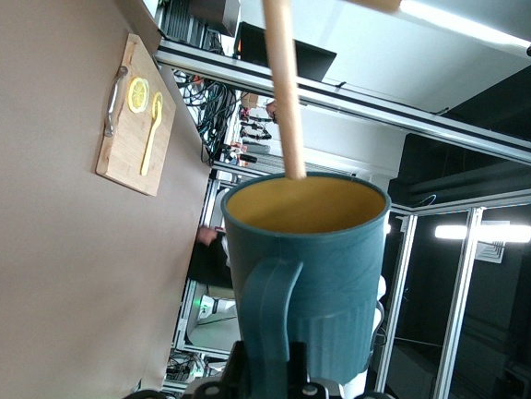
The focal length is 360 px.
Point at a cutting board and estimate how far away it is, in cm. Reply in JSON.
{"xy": [123, 149], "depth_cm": 62.1}
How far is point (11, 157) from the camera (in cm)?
37.1
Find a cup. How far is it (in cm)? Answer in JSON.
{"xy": [312, 268], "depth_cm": 13.8}
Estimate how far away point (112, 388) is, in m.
0.95
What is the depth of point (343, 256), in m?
0.14
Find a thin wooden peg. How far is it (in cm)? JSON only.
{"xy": [284, 92], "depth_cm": 14.1}
